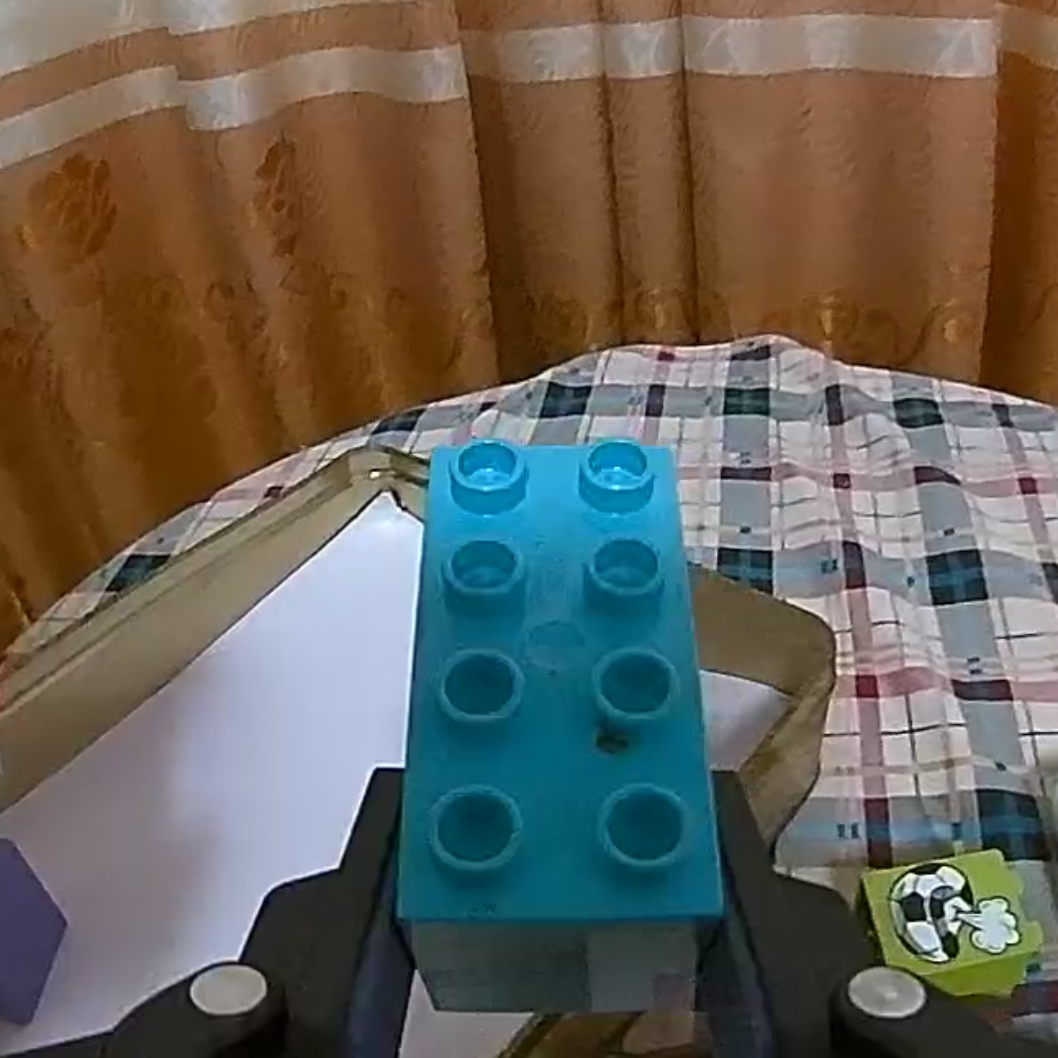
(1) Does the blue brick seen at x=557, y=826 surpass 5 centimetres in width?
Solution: nope
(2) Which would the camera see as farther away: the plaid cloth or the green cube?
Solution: the plaid cloth
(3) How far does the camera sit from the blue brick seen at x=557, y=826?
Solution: 9.5 centimetres
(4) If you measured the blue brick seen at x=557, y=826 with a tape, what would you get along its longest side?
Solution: 6.7 centimetres
